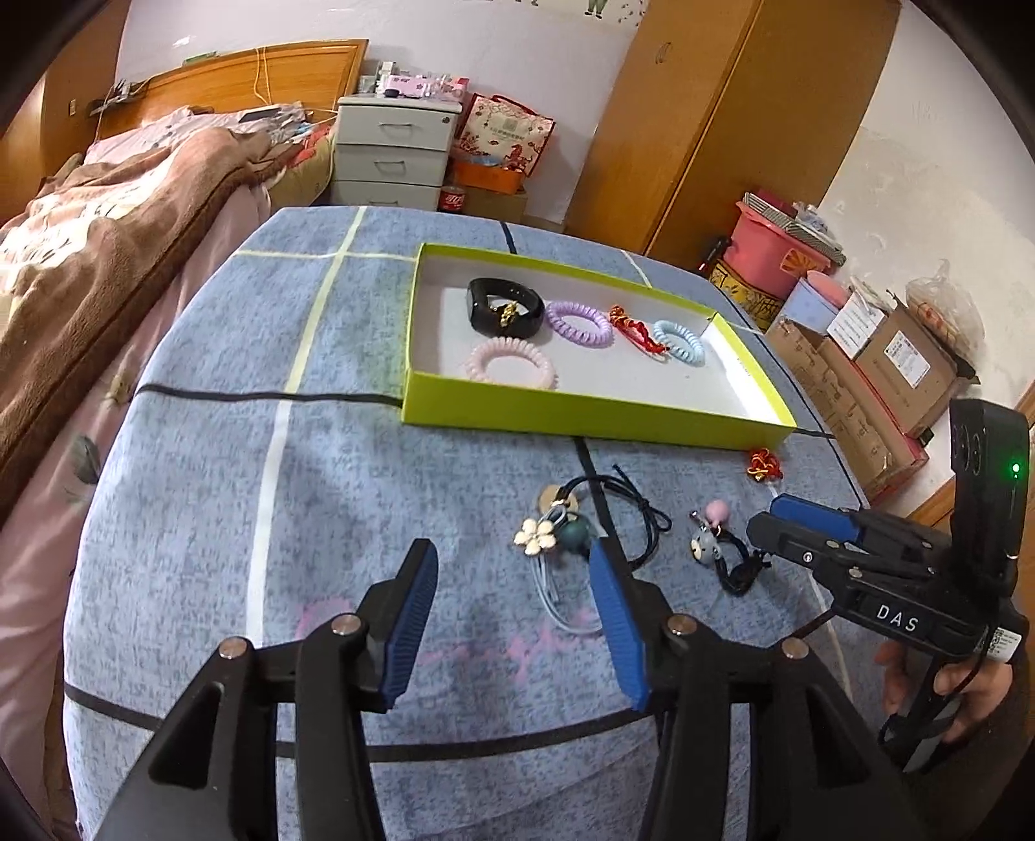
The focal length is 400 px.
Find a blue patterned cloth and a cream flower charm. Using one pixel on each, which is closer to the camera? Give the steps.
Blue patterned cloth: pixel (242, 509), depth: about 13.6 cm
Cream flower charm: pixel (537, 538), depth: about 15.7 cm
Compare the depths: 13.6 < 15.7
Answer: blue patterned cloth
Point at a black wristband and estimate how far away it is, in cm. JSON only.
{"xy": [501, 319], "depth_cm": 23.7}
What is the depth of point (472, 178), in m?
1.287
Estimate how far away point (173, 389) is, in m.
0.155
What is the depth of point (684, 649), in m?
0.068
